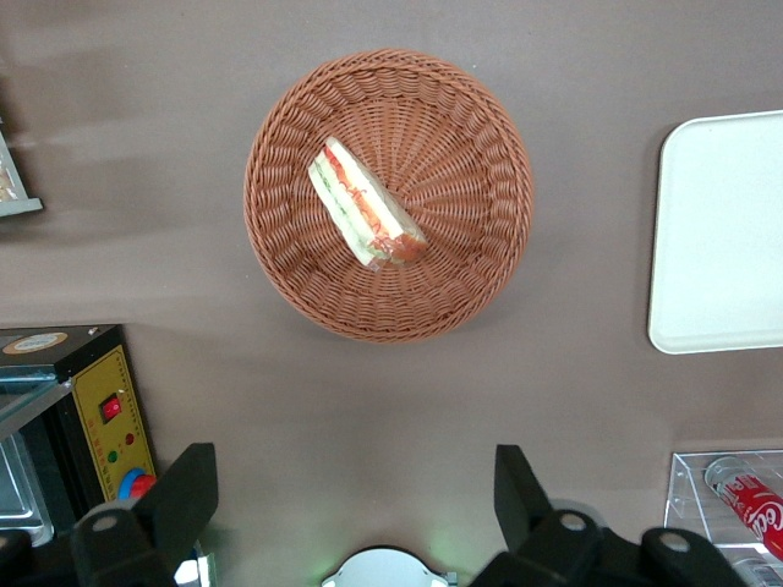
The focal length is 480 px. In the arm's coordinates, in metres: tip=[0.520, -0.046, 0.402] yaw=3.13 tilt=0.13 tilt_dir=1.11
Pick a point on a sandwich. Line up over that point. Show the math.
Sandwich: at (363, 207)
Where the gripper would land: (400, 248)
Error right in the image ≈ -0.030 m
Error up in the image ≈ 0.057 m
Image right, in the arm's axes = (cos(yaw), sin(yaw)) = (cos(3.13), sin(3.13)) = (-1.000, 0.012)
Image up, in the arm's axes = (-sin(yaw), cos(yaw)) = (-0.012, -1.000)
Move = error right * image right + error up * image up = -0.030 * (-1.000, 0.012) + 0.057 * (-0.012, -1.000) = (0.029, -0.057) m
Goal = tip + move = (0.520, -0.046) + (0.029, -0.057) = (0.549, -0.103) m
Distance to move = sqrt(0.029^2 + (-0.057)^2) = 0.064 m
Already lined up (within 0.02 m)? 0.064 >= 0.02, so no
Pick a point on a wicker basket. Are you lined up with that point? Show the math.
Wicker basket: at (491, 148)
Where the gripper would land: (400, 248)
Error right in the image ≈ 0.094 m
Error up in the image ≈ 0.109 m
Image right, in the arm's axes = (cos(yaw), sin(yaw)) = (cos(3.13), sin(3.13)) = (-1.000, 0.012)
Image up, in the arm's axes = (-sin(yaw), cos(yaw)) = (-0.012, -1.000)
Move = error right * image right + error up * image up = 0.094 * (-1.000, 0.012) + 0.109 * (-0.012, -1.000) = (-0.095, -0.108) m
Goal = tip + move = (0.520, -0.046) + (-0.095, -0.108) = (0.425, -0.154) m
Distance to move = sqrt((-0.095)^2 + (-0.108)^2) = 0.144 m
Lined up (within 0.02 m)? 0.144 >= 0.02, so no
